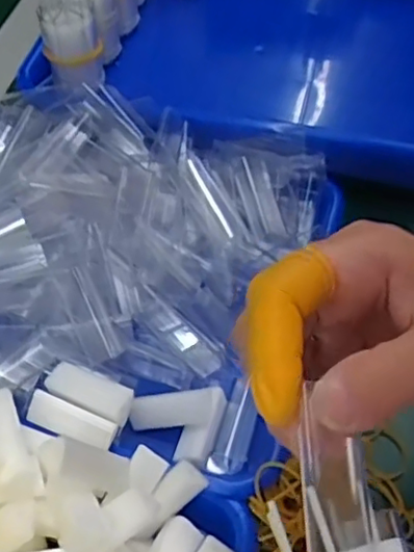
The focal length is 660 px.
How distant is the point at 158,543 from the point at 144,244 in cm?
17.0

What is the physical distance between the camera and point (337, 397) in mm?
194

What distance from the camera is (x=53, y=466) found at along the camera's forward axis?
0.890 ft

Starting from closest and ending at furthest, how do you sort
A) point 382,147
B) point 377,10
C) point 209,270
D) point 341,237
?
point 341,237 < point 209,270 < point 382,147 < point 377,10

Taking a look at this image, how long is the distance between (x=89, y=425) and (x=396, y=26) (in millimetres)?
475

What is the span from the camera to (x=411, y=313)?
0.227 meters

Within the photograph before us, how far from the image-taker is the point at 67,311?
36.8 cm

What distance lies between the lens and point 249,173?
16.45 inches

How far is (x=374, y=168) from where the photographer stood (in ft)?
1.548

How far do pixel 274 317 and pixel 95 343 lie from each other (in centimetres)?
18.3

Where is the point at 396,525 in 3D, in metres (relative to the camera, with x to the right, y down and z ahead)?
(0.098, 0.130, 0.336)

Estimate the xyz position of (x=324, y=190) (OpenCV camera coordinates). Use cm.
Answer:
(7.9, -5.7, 47.0)

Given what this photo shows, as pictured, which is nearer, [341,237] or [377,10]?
[341,237]

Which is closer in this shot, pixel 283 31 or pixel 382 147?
pixel 382 147

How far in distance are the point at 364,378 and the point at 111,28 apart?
43.2 cm

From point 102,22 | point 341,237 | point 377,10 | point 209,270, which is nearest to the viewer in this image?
point 341,237

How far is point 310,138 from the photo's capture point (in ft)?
1.516

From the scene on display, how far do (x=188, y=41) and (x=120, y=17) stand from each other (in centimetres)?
8.1

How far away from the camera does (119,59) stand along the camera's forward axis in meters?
0.570

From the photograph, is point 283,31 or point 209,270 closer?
point 209,270

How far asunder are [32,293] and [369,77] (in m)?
0.377

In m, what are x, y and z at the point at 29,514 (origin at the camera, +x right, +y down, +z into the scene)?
(-0.076, 0.102, 0.268)

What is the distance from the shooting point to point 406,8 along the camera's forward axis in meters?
0.624
